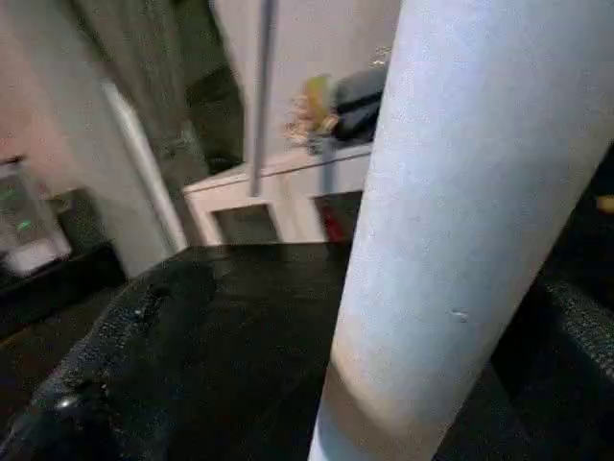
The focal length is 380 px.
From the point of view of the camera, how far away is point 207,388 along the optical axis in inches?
17.01

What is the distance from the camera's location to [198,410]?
15.72 inches

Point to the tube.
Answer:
(460, 230)

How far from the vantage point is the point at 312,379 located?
39.9 centimetres

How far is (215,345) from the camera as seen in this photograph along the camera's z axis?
1.713 ft

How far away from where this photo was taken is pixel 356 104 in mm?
596
